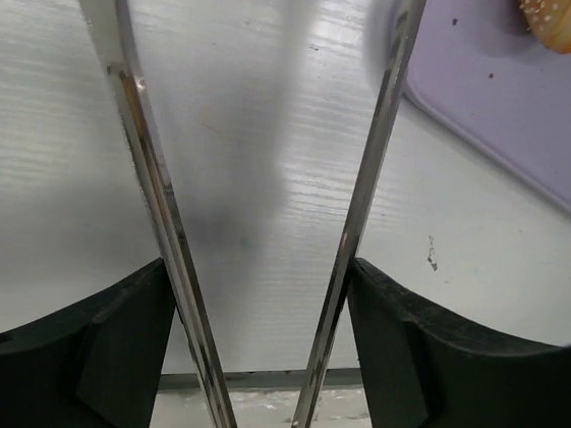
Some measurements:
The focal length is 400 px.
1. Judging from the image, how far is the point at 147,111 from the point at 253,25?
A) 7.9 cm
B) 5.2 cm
B) 5.2 cm
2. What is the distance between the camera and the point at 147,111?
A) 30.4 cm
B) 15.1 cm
B) 15.1 cm
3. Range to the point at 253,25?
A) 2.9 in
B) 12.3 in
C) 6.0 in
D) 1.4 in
C) 6.0 in
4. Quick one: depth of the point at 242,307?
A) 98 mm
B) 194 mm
B) 194 mm
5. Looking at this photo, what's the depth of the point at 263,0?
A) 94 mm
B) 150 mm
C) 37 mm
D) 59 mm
B) 150 mm
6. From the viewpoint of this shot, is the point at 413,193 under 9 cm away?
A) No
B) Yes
A) No
